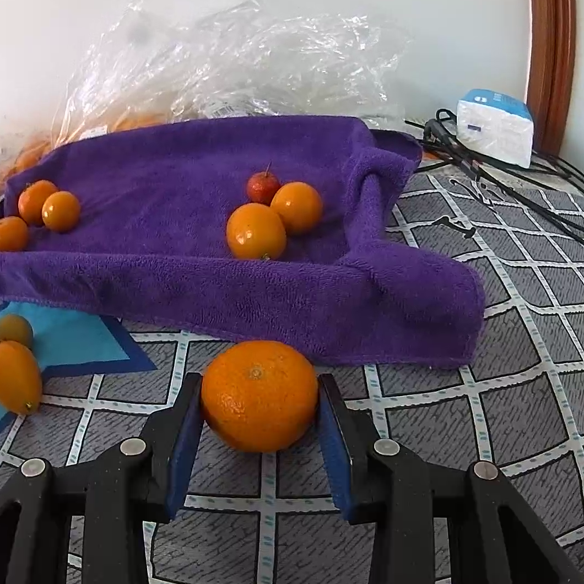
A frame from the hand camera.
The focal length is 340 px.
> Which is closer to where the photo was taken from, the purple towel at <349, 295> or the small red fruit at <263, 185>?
the purple towel
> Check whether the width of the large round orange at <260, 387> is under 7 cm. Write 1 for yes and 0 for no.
1
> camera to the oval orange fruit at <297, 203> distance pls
approximately 18.4 cm
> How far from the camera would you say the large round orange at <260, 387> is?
approximately 10.0 cm
